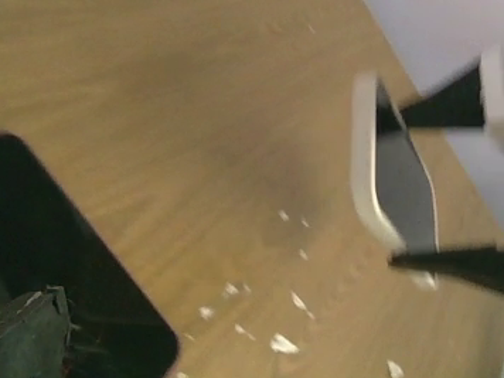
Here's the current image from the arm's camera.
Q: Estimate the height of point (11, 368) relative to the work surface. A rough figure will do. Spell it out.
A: seventeen centimetres
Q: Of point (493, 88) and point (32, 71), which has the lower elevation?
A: point (32, 71)
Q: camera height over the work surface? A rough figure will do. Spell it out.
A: twenty-six centimetres
